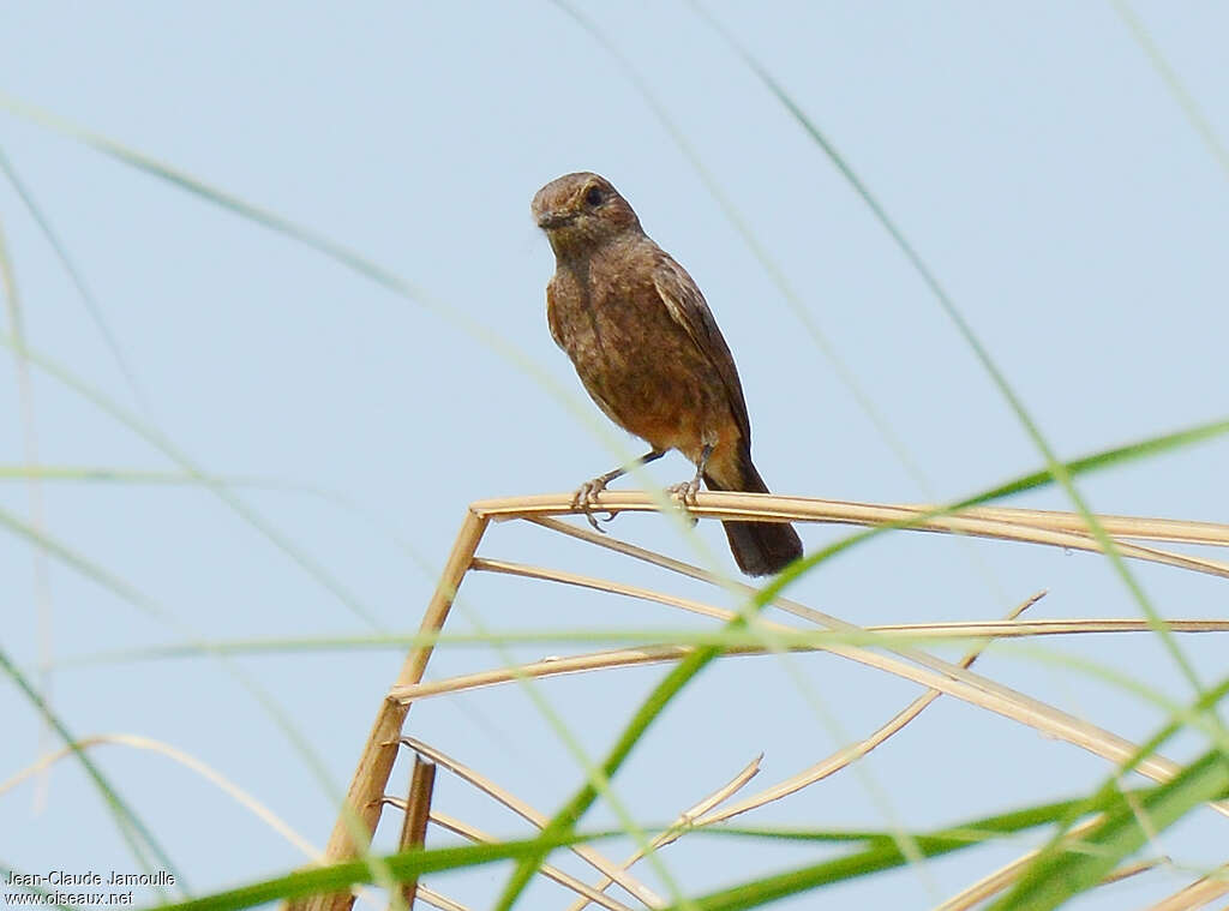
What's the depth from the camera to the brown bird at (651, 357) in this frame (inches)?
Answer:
approx. 25.6 inches
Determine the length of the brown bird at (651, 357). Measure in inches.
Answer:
approx. 4.8 inches
